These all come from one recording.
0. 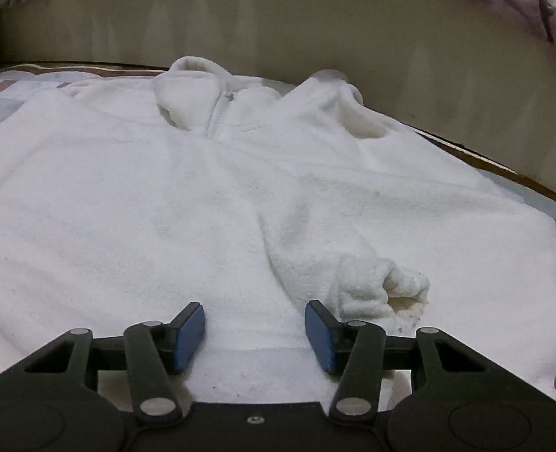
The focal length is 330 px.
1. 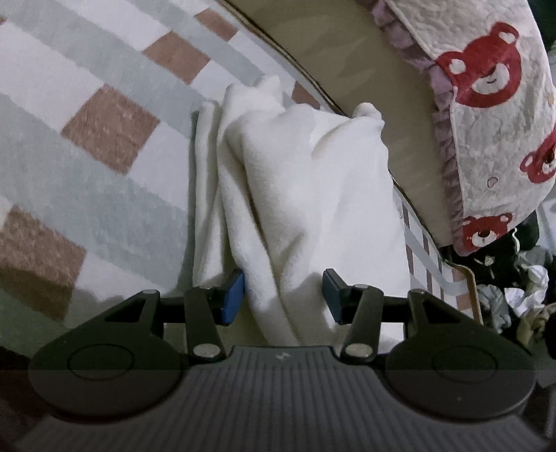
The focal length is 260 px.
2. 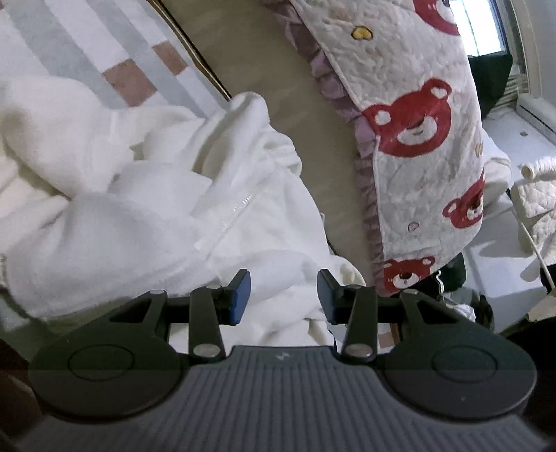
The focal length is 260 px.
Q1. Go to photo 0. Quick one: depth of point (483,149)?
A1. Depth: 0.304m.

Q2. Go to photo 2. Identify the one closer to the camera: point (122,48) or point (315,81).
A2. point (122,48)

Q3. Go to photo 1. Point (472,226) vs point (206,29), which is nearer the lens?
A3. Closer: point (206,29)

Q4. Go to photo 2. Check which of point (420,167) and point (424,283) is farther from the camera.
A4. Point (424,283), by depth.

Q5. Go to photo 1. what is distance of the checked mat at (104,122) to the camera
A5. 0.163m.

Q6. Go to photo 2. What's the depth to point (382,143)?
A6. Around 0.543m.

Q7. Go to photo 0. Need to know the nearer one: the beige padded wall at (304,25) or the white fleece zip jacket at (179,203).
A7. The white fleece zip jacket is nearer the lens.

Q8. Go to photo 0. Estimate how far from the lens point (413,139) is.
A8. Approximately 0.279m.

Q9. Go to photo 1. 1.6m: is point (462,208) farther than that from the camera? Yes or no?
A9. no

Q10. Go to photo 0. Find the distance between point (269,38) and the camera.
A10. Roughly 0.337m from the viewpoint.

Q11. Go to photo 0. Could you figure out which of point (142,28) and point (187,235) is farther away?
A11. Point (142,28) is deeper.

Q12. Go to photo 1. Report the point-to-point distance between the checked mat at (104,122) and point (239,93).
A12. ~0.116m

